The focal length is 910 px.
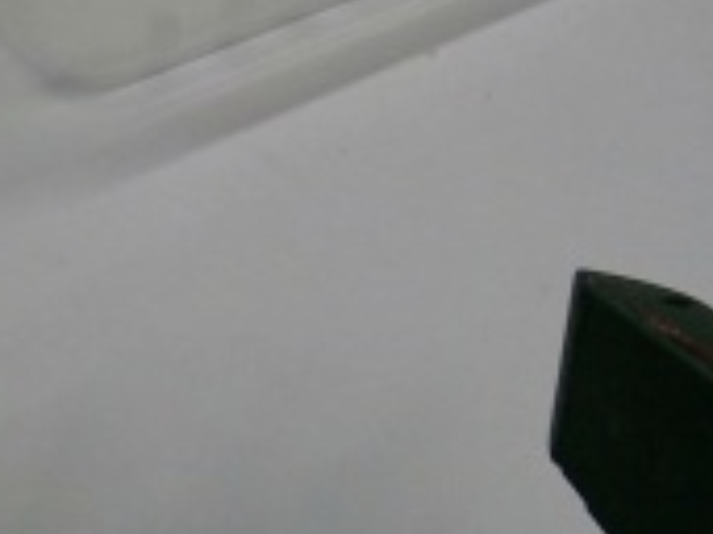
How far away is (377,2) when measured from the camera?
291mm

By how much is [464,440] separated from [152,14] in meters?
0.131

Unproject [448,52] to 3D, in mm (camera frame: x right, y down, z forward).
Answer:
(25, -64, 280)

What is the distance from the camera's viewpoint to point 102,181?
21.9 cm

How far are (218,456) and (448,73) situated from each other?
0.474ft

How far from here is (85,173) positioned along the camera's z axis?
22.0cm

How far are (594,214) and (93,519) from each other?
146 millimetres

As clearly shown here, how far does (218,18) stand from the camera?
0.249m

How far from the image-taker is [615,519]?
9.8 centimetres

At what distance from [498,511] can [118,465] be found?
0.073 m

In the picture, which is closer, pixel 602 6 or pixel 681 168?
pixel 681 168

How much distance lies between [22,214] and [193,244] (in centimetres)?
4.2

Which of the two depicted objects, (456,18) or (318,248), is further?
(456,18)

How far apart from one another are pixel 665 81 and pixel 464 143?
73 mm

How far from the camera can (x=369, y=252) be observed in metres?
0.220

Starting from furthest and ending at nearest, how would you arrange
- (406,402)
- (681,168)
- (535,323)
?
1. (681,168)
2. (535,323)
3. (406,402)

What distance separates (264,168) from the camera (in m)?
0.232

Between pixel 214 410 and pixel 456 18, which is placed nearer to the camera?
pixel 214 410

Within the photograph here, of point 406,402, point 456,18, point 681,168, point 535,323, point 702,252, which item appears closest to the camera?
point 406,402

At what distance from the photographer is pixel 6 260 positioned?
0.197 meters

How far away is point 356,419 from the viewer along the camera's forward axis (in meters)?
0.189

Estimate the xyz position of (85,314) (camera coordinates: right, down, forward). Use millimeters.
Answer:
(-59, 11, 192)

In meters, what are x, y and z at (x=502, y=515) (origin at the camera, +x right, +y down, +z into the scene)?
(0.027, 0.047, 0.181)
